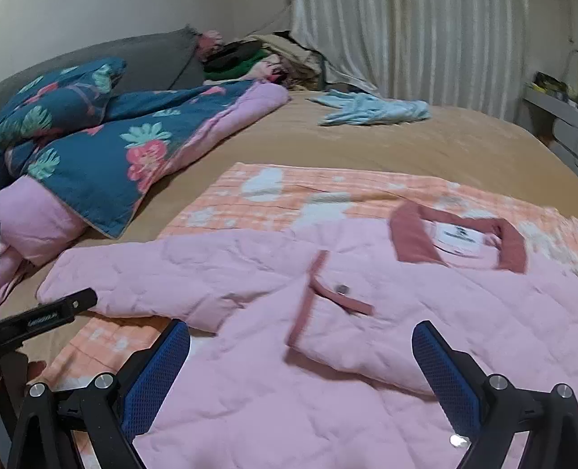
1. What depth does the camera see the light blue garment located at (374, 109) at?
about 937 mm
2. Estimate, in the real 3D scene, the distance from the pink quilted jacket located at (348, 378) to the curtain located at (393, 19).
about 2617 mm
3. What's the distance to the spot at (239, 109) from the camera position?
about 977 mm
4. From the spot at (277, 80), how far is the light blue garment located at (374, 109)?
about 1077 mm
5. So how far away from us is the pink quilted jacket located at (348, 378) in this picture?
about 225 mm
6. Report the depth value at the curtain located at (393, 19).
about 1708 mm
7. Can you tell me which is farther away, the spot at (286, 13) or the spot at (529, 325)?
the spot at (286, 13)
